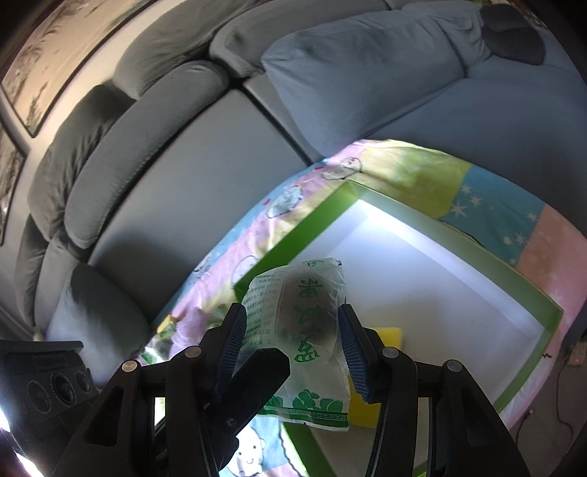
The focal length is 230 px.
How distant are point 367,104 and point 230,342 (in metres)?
0.532

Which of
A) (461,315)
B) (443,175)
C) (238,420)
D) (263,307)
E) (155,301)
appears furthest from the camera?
(155,301)

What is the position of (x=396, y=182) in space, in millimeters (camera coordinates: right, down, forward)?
(176, -117, 339)

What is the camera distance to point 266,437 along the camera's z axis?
196 millimetres

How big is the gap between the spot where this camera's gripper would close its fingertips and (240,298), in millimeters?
149

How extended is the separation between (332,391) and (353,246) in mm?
221

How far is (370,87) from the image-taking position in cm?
39.2

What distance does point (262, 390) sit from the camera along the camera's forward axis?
0.271 ft

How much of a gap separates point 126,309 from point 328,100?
2.581 feet

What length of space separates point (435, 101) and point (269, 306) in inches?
25.80

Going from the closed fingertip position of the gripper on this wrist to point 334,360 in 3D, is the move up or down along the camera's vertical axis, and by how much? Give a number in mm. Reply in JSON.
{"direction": "down", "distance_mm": 19}

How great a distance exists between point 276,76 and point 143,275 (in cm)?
68.9

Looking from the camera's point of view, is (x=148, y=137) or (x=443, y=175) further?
(x=148, y=137)

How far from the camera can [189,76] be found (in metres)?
0.427

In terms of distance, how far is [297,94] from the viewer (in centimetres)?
42.5

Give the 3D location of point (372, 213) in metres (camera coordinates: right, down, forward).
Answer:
(0.106, -0.050, 0.282)

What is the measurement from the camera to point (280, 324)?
115mm

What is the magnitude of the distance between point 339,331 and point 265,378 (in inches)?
1.88

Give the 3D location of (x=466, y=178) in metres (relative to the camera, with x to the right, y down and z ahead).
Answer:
(0.241, -0.100, 0.232)

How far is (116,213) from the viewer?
545mm

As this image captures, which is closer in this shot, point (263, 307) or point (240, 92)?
point (263, 307)

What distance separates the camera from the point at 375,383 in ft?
0.213

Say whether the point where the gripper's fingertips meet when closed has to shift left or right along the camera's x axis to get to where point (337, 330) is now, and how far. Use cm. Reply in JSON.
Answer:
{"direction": "right", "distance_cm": 2.3}

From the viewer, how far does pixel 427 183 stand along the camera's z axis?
11.28 inches

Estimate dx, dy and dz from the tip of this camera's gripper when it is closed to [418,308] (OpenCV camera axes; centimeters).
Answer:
(12.3, 1.9, 6.4)

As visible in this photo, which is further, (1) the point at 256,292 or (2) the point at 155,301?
(2) the point at 155,301

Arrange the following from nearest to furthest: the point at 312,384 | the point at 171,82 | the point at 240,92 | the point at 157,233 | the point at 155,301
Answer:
the point at 312,384, the point at 171,82, the point at 240,92, the point at 157,233, the point at 155,301
